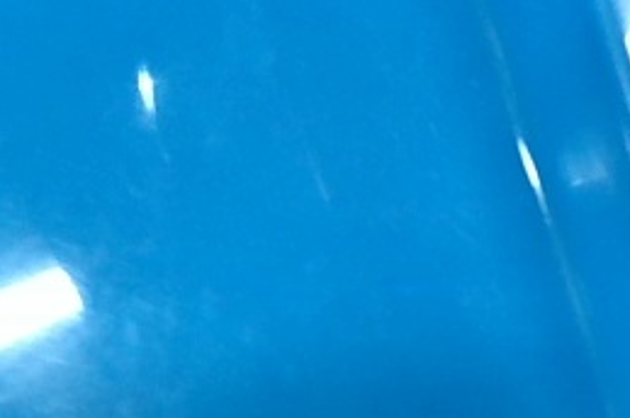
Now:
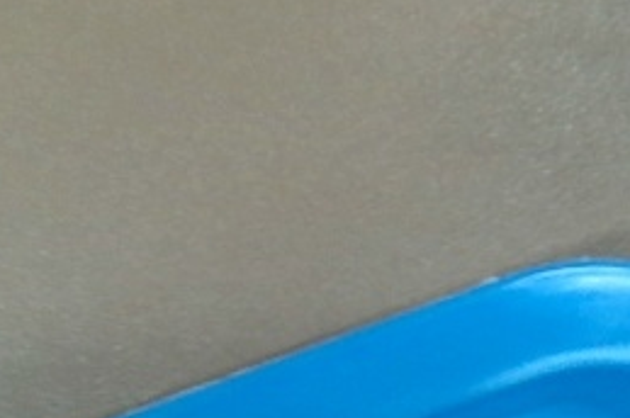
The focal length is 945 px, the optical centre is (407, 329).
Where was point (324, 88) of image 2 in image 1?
out of view
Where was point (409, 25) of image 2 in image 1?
out of view
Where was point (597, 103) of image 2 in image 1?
out of view
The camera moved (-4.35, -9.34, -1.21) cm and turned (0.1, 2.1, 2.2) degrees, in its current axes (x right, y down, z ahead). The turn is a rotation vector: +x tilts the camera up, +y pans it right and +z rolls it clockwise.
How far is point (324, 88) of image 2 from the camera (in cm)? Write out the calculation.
Same point in image 1: out of view, so can't triangulate
Estimated depth ~ 15.1 cm
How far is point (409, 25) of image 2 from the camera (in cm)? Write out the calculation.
Same point in image 1: out of view, so can't triangulate
Estimated depth ~ 15.1 cm
